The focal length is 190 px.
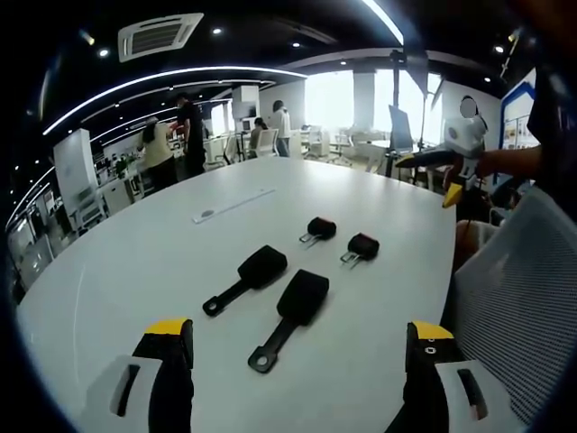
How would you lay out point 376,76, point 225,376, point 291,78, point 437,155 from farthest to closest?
point 291,78, point 376,76, point 437,155, point 225,376

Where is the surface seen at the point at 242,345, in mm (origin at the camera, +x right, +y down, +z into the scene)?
(-66, 140, 197)

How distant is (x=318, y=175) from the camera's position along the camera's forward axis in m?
0.743

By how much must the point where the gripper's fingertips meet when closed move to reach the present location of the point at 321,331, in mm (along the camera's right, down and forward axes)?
(27, 68, 100)

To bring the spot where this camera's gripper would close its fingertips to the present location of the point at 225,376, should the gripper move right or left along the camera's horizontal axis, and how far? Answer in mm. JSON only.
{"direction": "left", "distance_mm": 84}

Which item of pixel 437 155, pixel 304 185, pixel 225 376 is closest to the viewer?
pixel 225 376

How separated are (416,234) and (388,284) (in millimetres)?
186

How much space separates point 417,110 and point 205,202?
4.225 meters

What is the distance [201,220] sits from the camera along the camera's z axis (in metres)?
0.465

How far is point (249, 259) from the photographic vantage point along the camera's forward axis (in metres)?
0.295

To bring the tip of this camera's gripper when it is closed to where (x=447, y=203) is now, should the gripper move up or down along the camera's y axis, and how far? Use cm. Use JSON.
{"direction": "up", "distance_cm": 10.1}

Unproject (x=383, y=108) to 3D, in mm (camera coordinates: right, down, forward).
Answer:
(1984, -2806, 3396)

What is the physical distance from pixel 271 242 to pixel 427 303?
30.5cm

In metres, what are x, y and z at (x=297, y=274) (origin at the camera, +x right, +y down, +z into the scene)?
(0.001, 0.062, 0.263)

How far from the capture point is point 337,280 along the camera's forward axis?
0.286 m

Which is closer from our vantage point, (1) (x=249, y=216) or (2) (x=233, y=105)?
(1) (x=249, y=216)

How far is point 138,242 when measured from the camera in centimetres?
38.7

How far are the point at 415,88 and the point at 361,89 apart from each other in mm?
1376

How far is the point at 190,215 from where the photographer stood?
49.7cm

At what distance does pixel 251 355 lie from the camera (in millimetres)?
183

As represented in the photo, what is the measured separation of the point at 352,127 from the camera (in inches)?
160.02

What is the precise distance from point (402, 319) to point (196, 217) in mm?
530

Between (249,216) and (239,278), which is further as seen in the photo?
(249,216)

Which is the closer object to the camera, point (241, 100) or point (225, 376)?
point (225, 376)

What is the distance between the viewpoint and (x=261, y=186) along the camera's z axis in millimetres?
658

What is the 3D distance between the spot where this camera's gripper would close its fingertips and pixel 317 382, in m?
0.116

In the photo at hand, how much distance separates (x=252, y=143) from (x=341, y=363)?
323.5 cm
